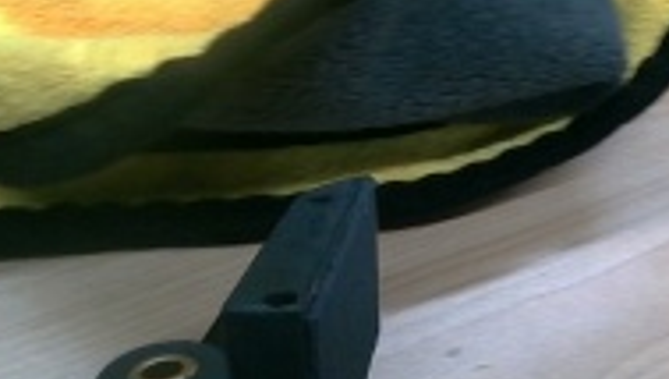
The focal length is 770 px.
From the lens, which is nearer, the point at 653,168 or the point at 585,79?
the point at 585,79

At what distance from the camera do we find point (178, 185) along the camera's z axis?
0.172 metres

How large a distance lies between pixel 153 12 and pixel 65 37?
1.6 cm

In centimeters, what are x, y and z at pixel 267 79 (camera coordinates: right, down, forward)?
(-1.1, -1.9, 14.1)

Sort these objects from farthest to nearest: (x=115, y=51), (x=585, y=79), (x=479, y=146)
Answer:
(x=479, y=146)
(x=585, y=79)
(x=115, y=51)

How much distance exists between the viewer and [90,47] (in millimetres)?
137

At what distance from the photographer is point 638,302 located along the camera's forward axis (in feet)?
0.536

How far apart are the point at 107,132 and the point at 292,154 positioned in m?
0.049

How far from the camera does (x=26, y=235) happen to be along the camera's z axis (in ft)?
0.530

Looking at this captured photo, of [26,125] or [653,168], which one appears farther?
[653,168]

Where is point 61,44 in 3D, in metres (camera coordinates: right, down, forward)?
(-0.044, -0.024, 0.137)

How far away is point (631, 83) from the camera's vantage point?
0.547ft

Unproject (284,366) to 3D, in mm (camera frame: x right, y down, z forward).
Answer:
(-4, 17, 74)

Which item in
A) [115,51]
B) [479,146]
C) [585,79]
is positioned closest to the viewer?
[115,51]

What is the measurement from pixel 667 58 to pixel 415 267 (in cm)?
7.4

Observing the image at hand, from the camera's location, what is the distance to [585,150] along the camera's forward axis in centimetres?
17.8

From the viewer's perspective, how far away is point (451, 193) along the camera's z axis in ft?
0.574

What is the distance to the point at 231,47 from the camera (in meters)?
0.132

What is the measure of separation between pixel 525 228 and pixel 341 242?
98mm

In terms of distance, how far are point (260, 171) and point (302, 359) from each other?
104 millimetres

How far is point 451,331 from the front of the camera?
6.15 inches

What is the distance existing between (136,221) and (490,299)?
74 millimetres

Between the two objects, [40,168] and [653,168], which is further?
[653,168]
